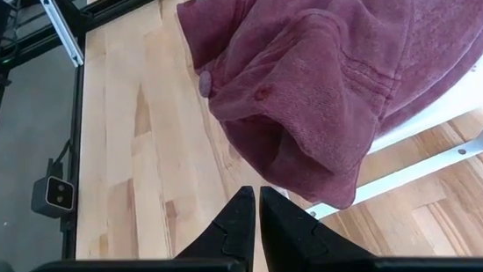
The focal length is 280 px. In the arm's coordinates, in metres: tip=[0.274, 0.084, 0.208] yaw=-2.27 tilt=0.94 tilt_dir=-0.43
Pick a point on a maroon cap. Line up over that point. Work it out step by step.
Maroon cap: at (342, 77)
Going straight down, the gripper lands at: (315, 270)
Error right in the image: about 0.042 m
Error up in the image: about 0.060 m
Image right, in the arm's axes = (cos(yaw), sin(yaw)) = (cos(-2.27), sin(-2.27)) = (-0.644, -0.765)
Image up, in the arm's axes = (-sin(yaw), cos(yaw)) = (0.765, -0.644)
Move = error right * image right + error up * image up = 0.042 * (-0.644, -0.765) + 0.060 * (0.765, -0.644) = (0.019, -0.071) m
New position = tip + move = (0.274, 0.084) + (0.019, -0.071) = (0.293, 0.013) m
Length of the move = sqrt(0.019^2 + (-0.071)^2) = 0.073 m
Already lined up (within 0.02 m)? 0.073 >= 0.02, so no
